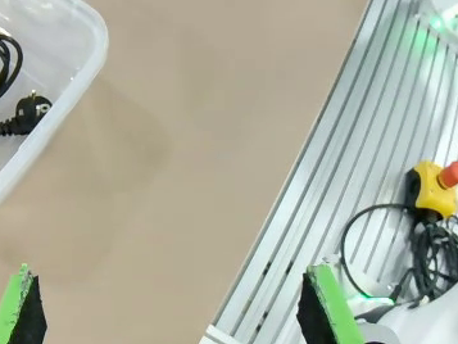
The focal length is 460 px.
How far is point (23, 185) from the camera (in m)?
0.45
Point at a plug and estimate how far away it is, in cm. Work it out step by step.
Pixel: (28, 103)
Edges: (5, 135), (45, 97)
Size in pixels = √((45 - 5)² + (135 - 97)²) = 55 px
Real size ≈ 5.4 cm
Depth = focal length × real size / size in pixels = 460 × 5.4 / 55 = 45.2 cm
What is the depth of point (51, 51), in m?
0.48
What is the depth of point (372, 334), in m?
0.11
